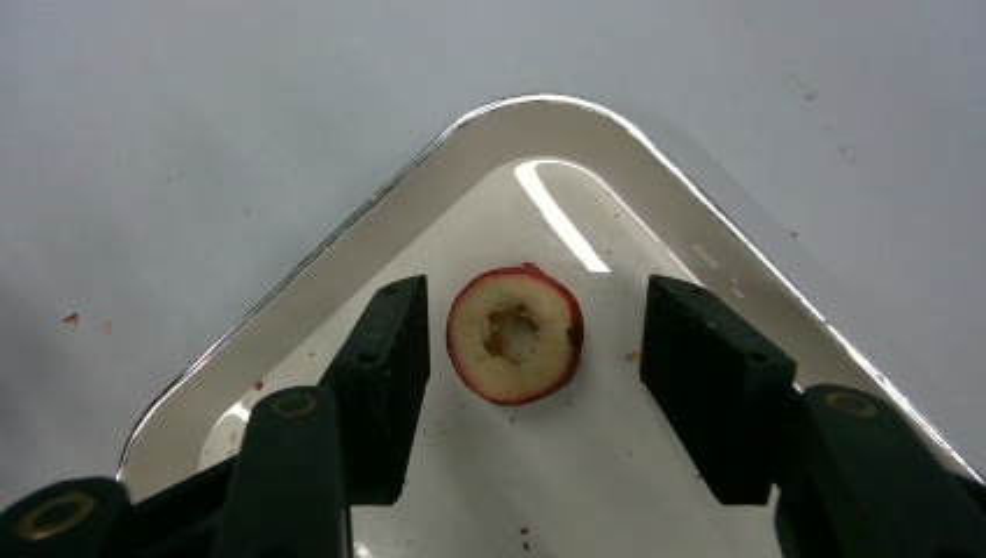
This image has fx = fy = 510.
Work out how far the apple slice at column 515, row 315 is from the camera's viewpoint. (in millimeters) approximately 107 millimeters
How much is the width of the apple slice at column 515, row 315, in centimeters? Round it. approximately 3 centimeters
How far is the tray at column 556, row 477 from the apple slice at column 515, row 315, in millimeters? approximately 41 millimeters
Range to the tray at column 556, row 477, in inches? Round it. approximately 5 inches
